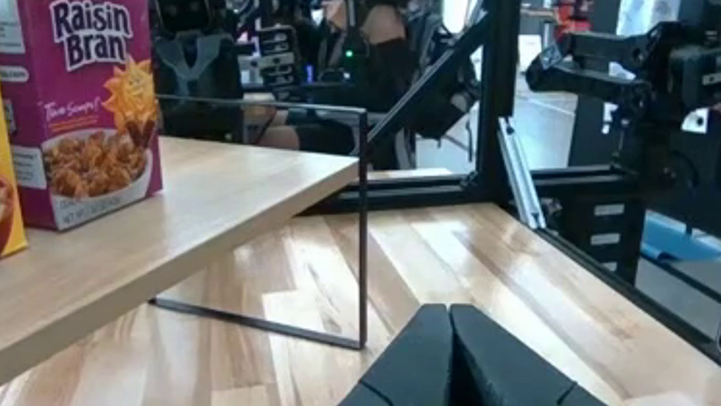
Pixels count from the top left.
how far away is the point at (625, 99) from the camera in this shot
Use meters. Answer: 0.771 m
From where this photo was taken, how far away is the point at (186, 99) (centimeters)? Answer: 51.3 cm
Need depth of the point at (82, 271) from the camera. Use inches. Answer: 10.5 in
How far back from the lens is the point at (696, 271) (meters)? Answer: 2.793 m
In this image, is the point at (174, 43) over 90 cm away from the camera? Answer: No
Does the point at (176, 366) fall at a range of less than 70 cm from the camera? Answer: Yes
